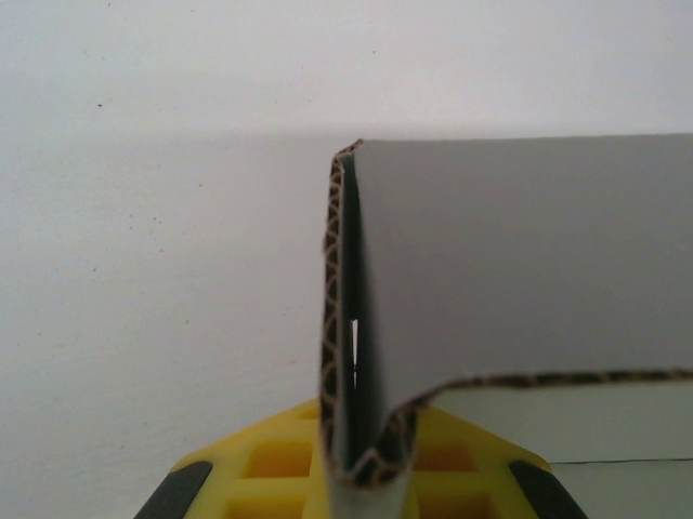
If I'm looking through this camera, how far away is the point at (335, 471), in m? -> 0.061 m.
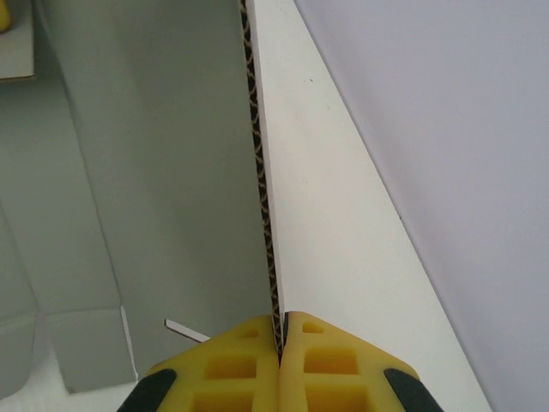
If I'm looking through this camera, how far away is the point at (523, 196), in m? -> 0.363 m.
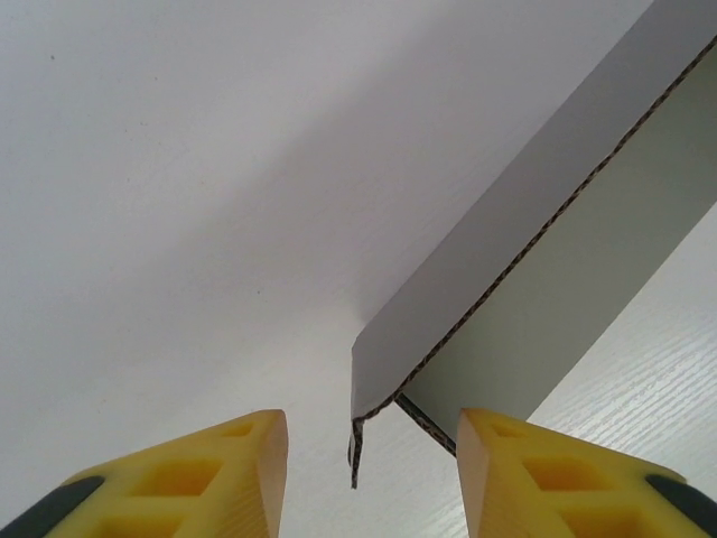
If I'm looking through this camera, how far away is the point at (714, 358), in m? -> 0.202 m.
